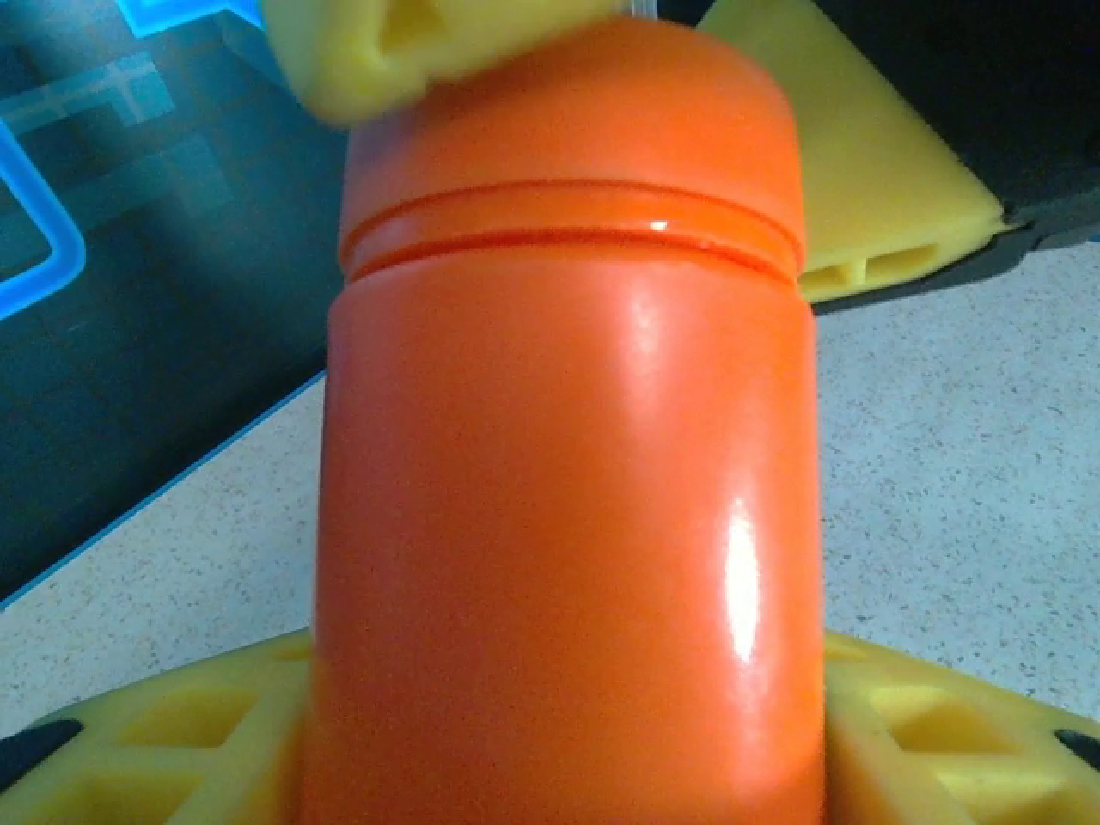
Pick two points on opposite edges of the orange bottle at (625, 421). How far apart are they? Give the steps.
Physical size ≈ 4.5 cm
Edges: (325, 421), (813, 421)
Apparent size = 813 - 325 = 488 px
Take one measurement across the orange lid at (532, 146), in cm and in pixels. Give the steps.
Physical size ≈ 4.3 cm
Edges: (350, 146), (796, 148)
Apparent size = √((796 - 350)² + (148 - 146)²) = 446 px
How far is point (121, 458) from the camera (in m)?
0.460
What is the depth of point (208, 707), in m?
0.068
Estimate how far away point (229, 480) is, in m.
0.460
